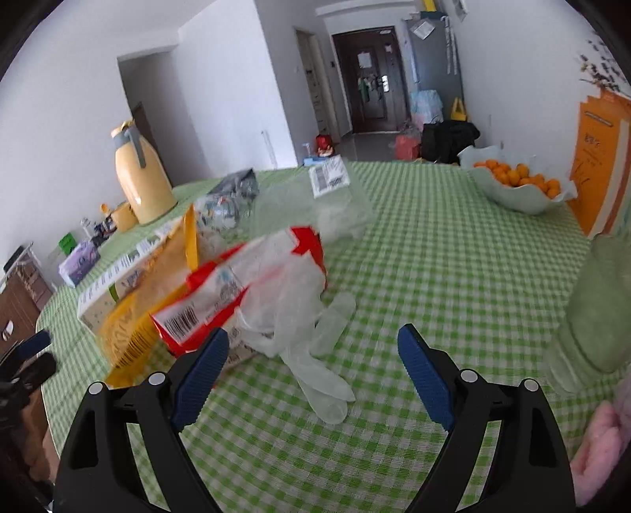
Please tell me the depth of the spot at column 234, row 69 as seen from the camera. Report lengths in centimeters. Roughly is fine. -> 226 cm
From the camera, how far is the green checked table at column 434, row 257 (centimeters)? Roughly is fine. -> 26 cm
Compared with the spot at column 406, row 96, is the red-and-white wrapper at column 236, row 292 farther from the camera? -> nope
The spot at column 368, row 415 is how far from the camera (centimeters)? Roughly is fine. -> 15 cm
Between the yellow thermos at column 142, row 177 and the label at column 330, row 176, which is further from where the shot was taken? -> the yellow thermos
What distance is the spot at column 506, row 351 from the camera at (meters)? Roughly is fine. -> 0.15 m
